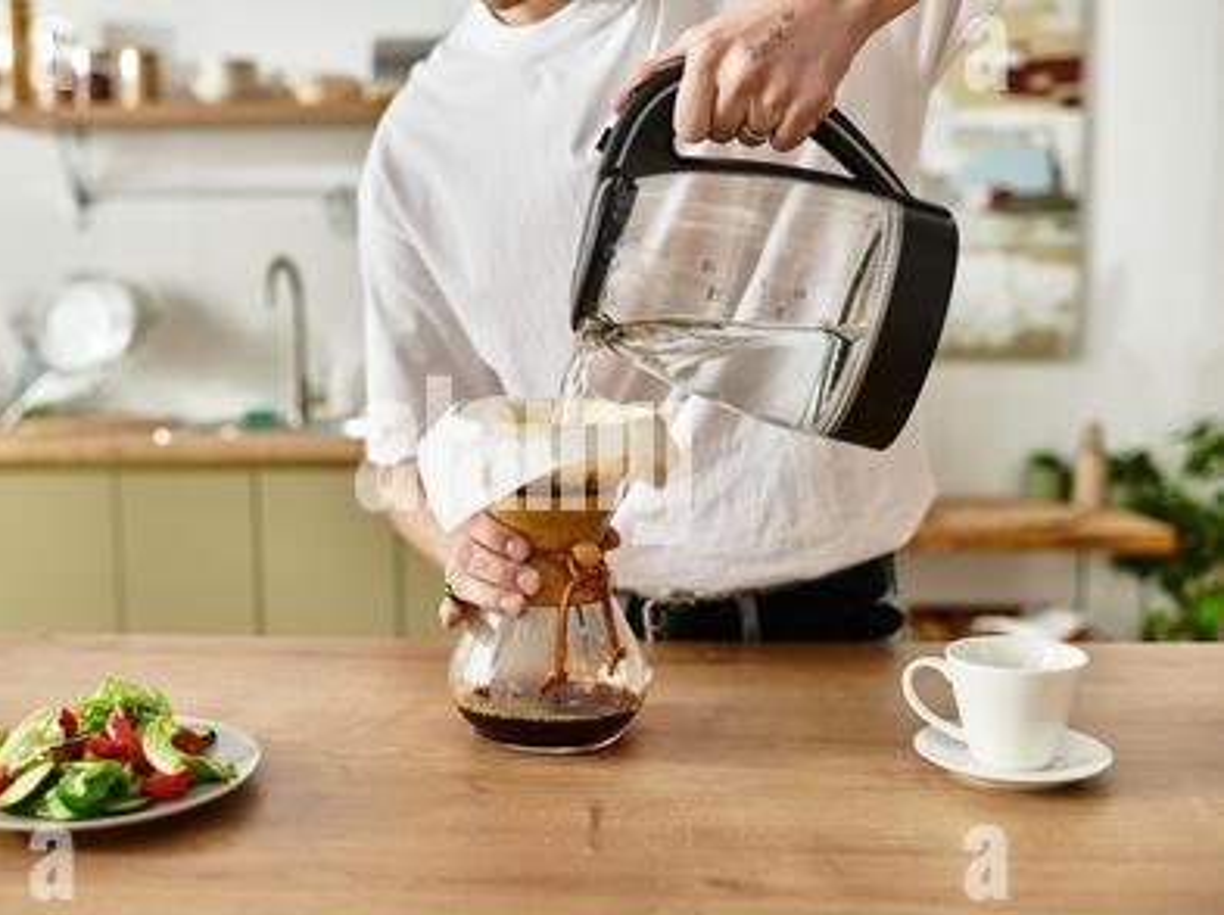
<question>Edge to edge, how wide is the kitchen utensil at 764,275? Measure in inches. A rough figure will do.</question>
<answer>About 8 inches</answer>
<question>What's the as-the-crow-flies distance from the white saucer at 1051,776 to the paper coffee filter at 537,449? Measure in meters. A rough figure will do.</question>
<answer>About 0.38 meters</answer>
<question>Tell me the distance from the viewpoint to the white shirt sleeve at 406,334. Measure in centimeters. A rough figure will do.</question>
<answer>About 205 centimeters</answer>
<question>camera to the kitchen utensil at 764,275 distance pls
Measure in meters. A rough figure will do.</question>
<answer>About 1.68 meters</answer>
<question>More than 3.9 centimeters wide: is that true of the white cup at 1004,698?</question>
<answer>Yes</answer>
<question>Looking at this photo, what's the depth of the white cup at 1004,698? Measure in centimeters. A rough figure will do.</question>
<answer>About 150 centimeters</answer>
